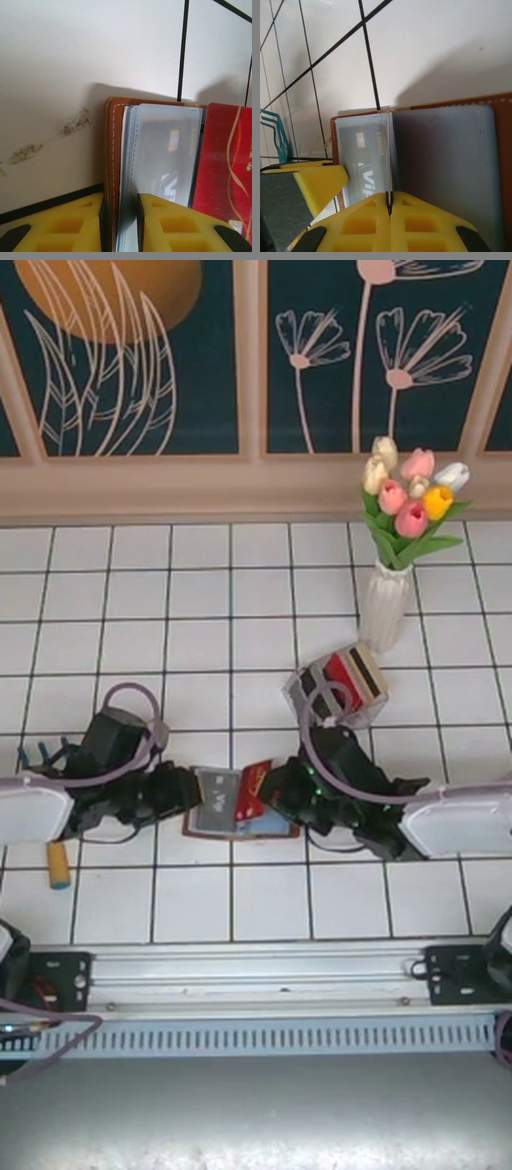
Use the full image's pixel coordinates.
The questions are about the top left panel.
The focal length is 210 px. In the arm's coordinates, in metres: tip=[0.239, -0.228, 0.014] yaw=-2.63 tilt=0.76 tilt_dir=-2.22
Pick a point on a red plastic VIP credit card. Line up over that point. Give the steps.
Red plastic VIP credit card: at (236, 157)
Spot straight below the gripper: (122, 202)
Error right in the image: about 0.073 m
Error up in the image: about 0.011 m
Image right, in the arm's axes = (cos(yaw), sin(yaw)) = (cos(-2.63), sin(-2.63)) = (-0.872, -0.490)
Image up, in the arm's axes = (-sin(yaw), cos(yaw)) = (0.490, -0.872)
Move = error right * image right + error up * image up = 0.073 * (-0.872, -0.490) + 0.011 * (0.490, -0.872) = (-0.058, -0.045) m
Target = tip + move = (0.239, -0.228) + (-0.058, -0.045) = (0.181, -0.273) m
Distance to move = sqrt((-0.058)^2 + (-0.045)^2) = 0.073 m
Lined up before the move (within 0.02 m)? 0.073 >= 0.02, so no
